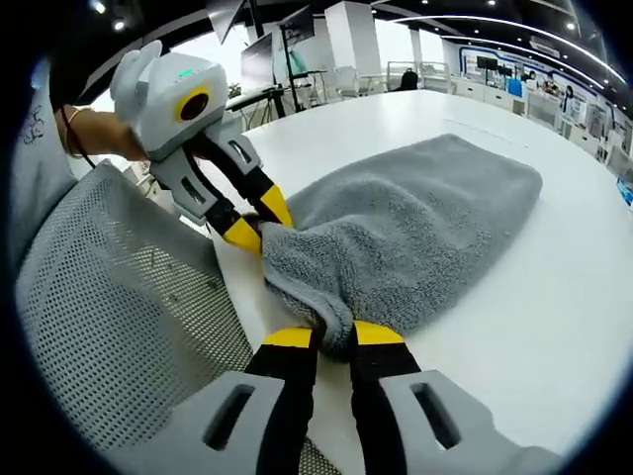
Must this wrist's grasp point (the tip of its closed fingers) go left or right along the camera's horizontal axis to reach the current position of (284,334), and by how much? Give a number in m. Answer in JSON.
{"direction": "left", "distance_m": 0.032}

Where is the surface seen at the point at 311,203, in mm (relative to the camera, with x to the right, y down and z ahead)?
(-16, -26, 203)

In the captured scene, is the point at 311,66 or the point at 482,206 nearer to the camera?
the point at 482,206

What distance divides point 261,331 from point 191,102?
0.16 m

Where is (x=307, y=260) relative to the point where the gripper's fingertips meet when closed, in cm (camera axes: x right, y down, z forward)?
(-2.4, -3.6, 0.4)

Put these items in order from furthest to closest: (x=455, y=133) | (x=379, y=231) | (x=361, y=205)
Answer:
(x=455, y=133), (x=361, y=205), (x=379, y=231)

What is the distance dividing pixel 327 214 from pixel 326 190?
3.6cm

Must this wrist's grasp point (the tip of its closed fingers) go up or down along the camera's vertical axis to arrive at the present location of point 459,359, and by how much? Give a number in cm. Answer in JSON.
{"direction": "down", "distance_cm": 2.3}

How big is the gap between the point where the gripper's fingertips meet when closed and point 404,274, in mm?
48

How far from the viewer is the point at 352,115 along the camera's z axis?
1.643 feet

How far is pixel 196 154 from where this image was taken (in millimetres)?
156

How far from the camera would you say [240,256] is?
0.612ft

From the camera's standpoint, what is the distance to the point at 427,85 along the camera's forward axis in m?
2.10

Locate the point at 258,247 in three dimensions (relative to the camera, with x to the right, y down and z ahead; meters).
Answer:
(-0.056, 0.014, 0.164)

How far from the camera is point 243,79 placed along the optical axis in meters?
0.75

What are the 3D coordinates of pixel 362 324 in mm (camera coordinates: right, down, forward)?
(18, 48, 99)

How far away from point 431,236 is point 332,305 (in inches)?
3.74

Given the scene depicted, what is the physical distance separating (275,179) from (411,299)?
238 millimetres

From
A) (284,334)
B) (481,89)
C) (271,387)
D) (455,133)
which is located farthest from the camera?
(481,89)

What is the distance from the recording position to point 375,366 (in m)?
0.07

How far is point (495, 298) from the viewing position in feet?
0.36

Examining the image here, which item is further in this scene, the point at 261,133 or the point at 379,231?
the point at 261,133

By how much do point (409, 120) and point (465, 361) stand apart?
0.48 meters

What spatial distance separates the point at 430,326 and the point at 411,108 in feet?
2.03

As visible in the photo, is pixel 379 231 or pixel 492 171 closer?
pixel 379 231

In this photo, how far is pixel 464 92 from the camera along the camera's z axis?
1795 millimetres

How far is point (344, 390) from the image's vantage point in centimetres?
9.4
